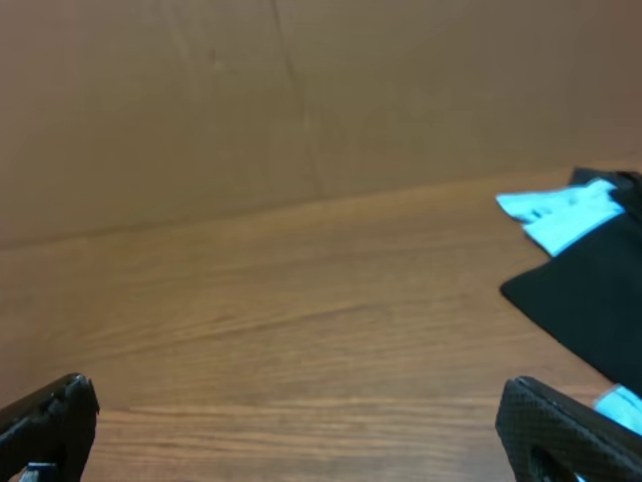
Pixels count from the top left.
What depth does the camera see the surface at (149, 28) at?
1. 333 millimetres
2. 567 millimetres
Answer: 2.
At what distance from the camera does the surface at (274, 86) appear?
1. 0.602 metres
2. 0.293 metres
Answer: 1.
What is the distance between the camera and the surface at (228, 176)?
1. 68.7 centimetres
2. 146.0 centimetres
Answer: 1.
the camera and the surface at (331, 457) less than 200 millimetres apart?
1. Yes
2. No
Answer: 2.
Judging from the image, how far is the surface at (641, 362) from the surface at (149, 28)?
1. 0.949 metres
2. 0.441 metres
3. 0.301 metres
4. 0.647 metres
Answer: 4.
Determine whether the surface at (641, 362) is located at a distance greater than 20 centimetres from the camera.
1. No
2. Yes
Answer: 2.
